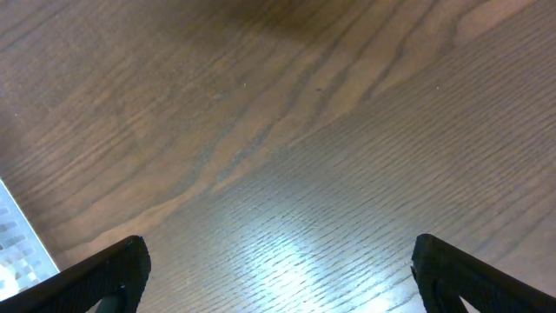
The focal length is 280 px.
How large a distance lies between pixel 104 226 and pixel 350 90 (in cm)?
24.3

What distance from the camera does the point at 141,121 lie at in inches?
9.25

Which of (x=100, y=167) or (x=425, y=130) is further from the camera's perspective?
(x=100, y=167)

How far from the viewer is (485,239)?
224 millimetres

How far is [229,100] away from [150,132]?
7.3 cm

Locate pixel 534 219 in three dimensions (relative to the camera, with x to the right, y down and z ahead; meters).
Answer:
(0.202, 0.050, 0.218)

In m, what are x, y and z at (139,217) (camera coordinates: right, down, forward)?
(-0.120, 0.055, 0.248)

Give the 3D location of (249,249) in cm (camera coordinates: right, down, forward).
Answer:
(-2.2, 8.1, 24.3)

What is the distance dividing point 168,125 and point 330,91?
0.442 ft

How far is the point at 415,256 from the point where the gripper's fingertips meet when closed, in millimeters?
47

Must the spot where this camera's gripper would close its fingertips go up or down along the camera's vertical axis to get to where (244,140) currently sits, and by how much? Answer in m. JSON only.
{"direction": "up", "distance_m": 0.047}

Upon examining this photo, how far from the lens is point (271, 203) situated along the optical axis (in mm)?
235

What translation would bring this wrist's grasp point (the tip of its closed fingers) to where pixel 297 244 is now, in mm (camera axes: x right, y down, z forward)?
(19, 41, 144)

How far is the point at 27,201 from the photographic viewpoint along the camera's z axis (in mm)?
256

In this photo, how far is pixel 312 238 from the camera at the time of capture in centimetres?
23.7

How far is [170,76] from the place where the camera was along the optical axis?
0.745ft

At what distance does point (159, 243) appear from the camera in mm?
250

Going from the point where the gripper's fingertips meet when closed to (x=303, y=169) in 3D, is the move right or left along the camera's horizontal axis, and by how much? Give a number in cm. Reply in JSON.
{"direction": "right", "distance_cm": 2.3}

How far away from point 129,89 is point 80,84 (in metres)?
0.044

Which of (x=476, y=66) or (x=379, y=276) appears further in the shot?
(x=379, y=276)

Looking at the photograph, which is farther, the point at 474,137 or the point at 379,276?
the point at 379,276

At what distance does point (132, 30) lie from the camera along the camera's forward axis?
224 mm

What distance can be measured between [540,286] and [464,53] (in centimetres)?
19.6

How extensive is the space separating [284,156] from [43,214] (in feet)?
0.748

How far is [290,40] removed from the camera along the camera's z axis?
0.215 meters
